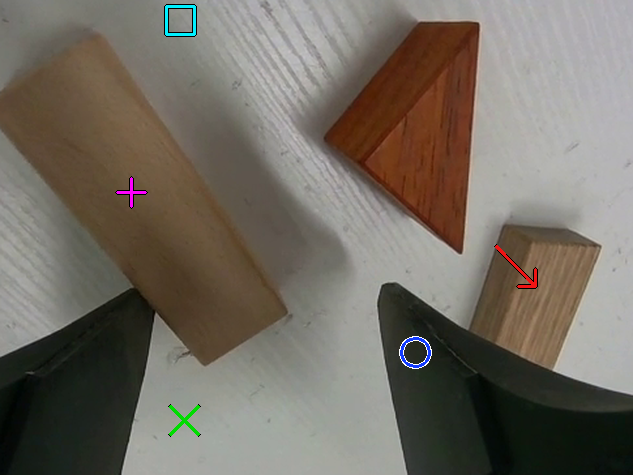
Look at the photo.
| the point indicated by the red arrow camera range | 7 inches |
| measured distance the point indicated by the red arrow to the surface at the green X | 5 inches |
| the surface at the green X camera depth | 7 inches |
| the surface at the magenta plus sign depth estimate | 5 inches |
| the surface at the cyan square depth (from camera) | 5 inches |
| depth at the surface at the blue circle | 4 inches |
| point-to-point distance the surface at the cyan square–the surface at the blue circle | 4 inches |
